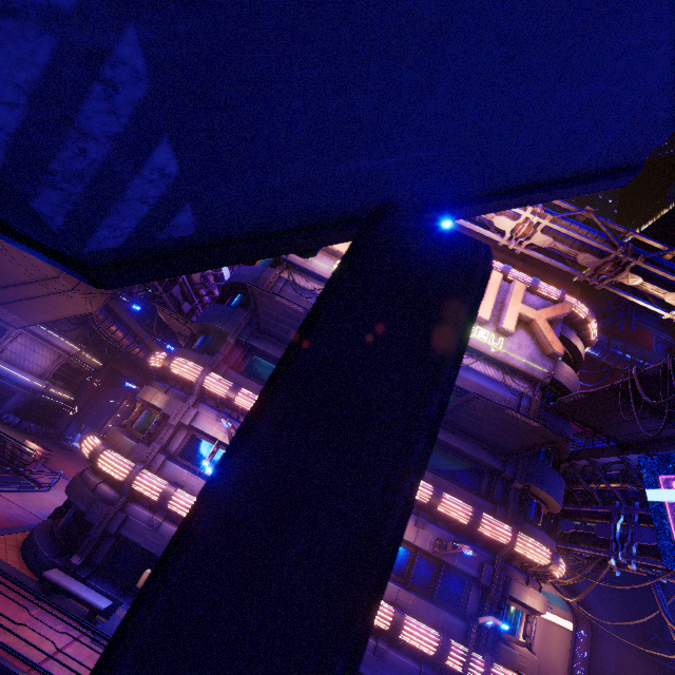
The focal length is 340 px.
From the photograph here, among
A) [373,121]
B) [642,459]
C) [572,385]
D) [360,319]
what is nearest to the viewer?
[360,319]

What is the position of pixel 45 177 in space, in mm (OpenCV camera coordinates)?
(-1379, -755, 1596)

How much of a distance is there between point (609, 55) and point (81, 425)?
5244cm

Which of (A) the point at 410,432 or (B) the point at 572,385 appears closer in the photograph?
(A) the point at 410,432

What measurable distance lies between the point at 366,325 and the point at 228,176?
5.72ft

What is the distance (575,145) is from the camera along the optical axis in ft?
8.85

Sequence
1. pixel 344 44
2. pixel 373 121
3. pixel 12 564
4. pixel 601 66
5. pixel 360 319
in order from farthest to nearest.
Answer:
pixel 12 564 → pixel 601 66 → pixel 373 121 → pixel 344 44 → pixel 360 319

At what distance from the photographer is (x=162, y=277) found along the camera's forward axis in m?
2.38

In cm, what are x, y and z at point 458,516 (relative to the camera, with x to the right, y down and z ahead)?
(513, 759, 1434)

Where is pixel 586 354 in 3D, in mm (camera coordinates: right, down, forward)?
(40602, 2833, 54938)

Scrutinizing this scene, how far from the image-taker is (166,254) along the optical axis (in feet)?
7.48

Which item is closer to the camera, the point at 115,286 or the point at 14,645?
the point at 115,286

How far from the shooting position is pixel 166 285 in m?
24.7

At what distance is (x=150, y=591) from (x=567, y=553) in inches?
1030

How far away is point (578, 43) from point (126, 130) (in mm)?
2457

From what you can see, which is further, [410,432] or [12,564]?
[12,564]

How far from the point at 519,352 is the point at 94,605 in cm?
2052

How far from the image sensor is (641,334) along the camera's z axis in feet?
181

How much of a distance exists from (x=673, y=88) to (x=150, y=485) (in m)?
16.6

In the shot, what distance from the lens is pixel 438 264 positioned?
0.65 metres

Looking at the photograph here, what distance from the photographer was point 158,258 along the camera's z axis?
2.28 meters

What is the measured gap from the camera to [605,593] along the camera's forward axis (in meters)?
33.9

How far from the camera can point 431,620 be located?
13.4m
